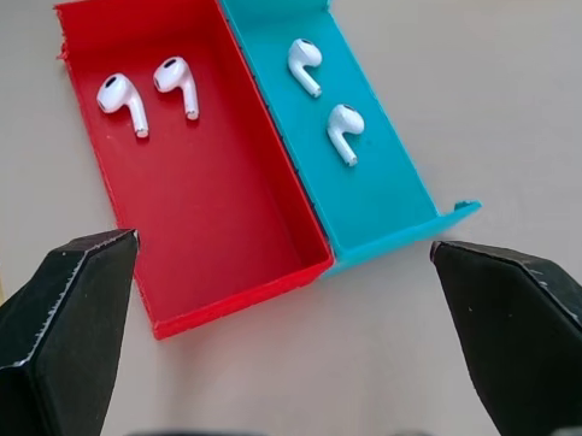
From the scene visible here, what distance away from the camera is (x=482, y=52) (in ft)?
1.043

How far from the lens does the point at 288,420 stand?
0.199 metres

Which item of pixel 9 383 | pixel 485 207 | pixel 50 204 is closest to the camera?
pixel 9 383

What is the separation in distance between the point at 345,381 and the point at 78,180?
0.494 ft

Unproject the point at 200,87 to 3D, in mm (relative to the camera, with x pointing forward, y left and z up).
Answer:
(246, 47, 69)

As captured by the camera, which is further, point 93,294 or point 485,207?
point 485,207

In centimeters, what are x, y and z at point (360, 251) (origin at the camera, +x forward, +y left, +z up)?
(21.7, -3.1, -1.5)

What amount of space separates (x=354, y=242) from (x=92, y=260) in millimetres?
179

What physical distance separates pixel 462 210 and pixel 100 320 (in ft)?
0.674

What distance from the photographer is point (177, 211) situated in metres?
0.217

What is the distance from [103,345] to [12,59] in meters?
0.209

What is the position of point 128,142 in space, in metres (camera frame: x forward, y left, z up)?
(0.224, 0.078, 0.036)

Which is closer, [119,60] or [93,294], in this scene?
[93,294]

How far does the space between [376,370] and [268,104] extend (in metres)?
0.131

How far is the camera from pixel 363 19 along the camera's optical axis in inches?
11.82

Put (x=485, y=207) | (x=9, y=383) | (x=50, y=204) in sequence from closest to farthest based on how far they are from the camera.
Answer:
(x=9, y=383)
(x=50, y=204)
(x=485, y=207)

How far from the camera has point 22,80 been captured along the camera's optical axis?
0.222m

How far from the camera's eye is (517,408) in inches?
3.02

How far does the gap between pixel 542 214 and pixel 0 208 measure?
0.915 feet

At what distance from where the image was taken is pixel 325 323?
0.219 metres

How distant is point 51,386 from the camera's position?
57 millimetres

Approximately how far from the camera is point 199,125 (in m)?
0.238

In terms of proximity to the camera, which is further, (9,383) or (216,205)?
(216,205)
